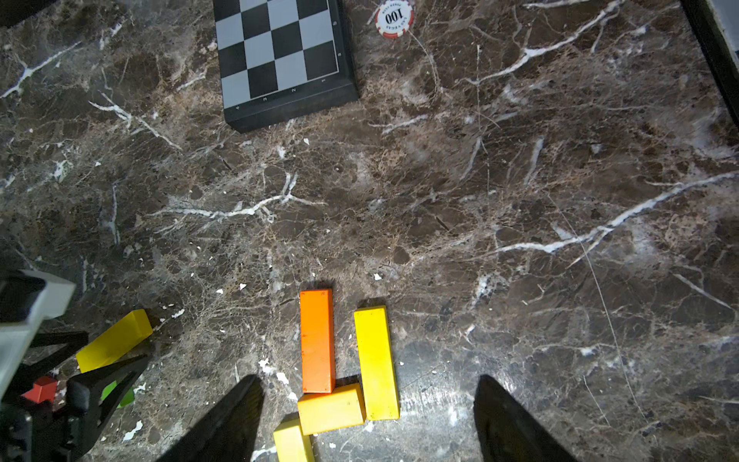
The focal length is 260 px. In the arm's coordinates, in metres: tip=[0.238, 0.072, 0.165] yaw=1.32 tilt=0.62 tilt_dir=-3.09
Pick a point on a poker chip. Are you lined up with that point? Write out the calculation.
Poker chip: at (394, 17)
Spot straight below the gripper: (401, 313)
Gap right in the image ≈ -0.005 m
Gap up in the image ≈ 0.288 m
Image right, in the arm's axes = (cos(yaw), sin(yaw)) = (cos(1.32), sin(1.32)) = (0.248, 0.969)
Image up, in the arm's axes = (-sin(yaw), cos(yaw)) = (-0.969, 0.248)
Move = gap right * image right + gap up * image up = -0.005 * (0.248, 0.969) + 0.288 * (-0.969, 0.248) = (-0.280, 0.067) m
Goal = tip + move = (0.238, 0.072) + (-0.280, 0.067) = (-0.042, 0.139) m
Length of the move = sqrt((-0.280)^2 + 0.067^2) = 0.288 m
Lined up (within 0.02 m)? 0.288 >= 0.02, so no
